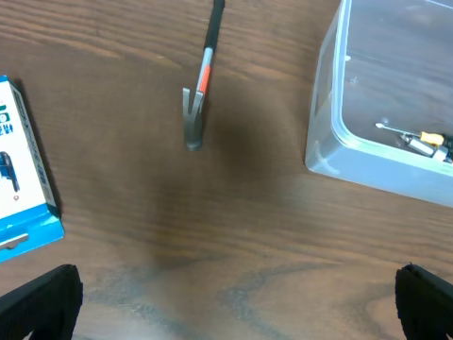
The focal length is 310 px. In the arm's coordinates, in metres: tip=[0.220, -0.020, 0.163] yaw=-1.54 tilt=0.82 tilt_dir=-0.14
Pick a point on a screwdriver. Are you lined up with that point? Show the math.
Screwdriver: at (450, 152)
Going straight down, the gripper lands at: (209, 279)
Gap right in the image ≈ 0.246 m
Gap up in the image ≈ 0.128 m
Image right, in the arm's axes = (cos(yaw), sin(yaw)) = (cos(-1.54), sin(-1.54)) = (0.031, -1.000)
Image up, in the arm's axes = (-sin(yaw), cos(yaw)) = (1.000, 0.031)
Move = gap right × image right + gap up × image up = 0.246 × (0.031, -1.000) + 0.128 × (1.000, 0.031) = (0.136, -0.242) m
Target = tip + move = (0.220, -0.020) + (0.136, -0.242) = (0.356, -0.262) m
Distance to move = √(0.136² + (-0.242)²) = 0.278 m
Lined up (within 0.02 m)? 0.278 ≥ 0.02, so no
